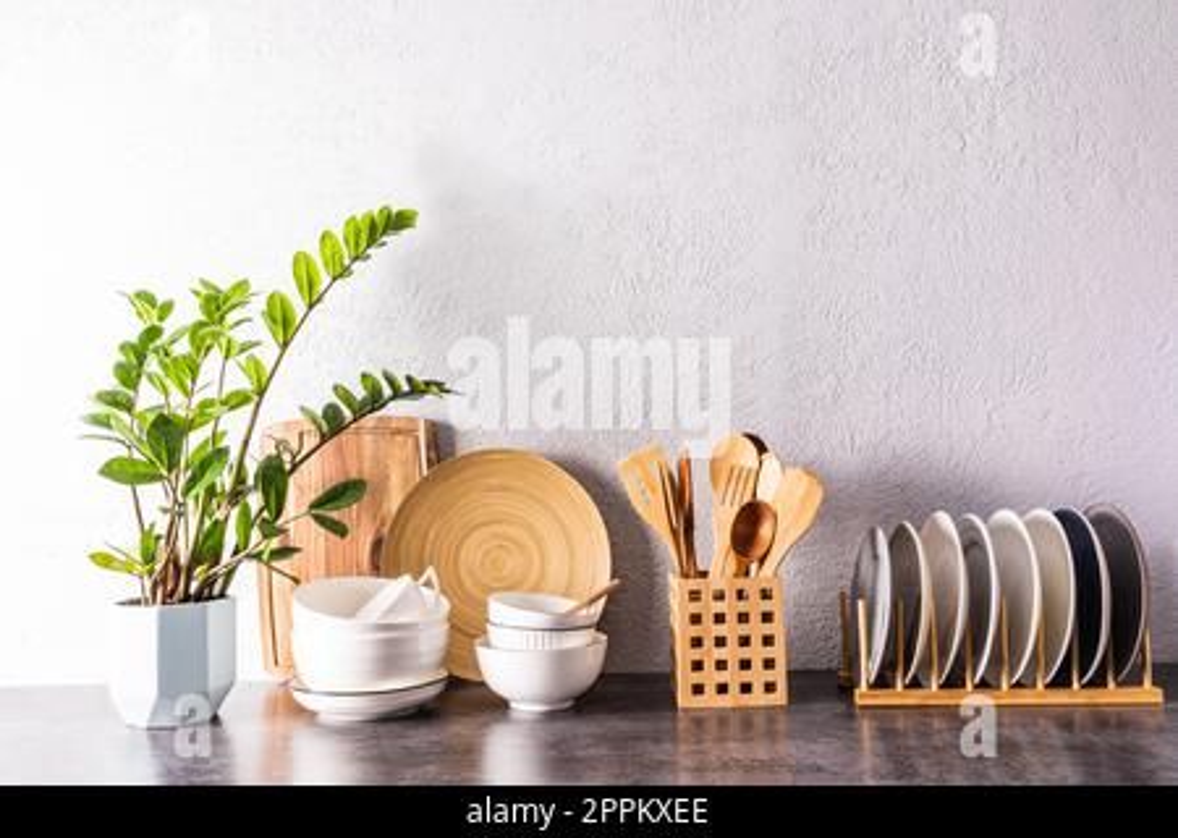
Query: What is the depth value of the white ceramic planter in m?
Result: 1.73 m
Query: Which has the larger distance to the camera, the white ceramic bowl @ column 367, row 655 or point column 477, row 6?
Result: point column 477, row 6
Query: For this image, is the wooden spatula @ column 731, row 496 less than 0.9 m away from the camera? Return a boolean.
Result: false
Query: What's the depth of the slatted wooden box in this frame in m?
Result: 1.79 m
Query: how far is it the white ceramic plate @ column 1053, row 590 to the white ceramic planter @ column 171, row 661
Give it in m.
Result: 0.97 m
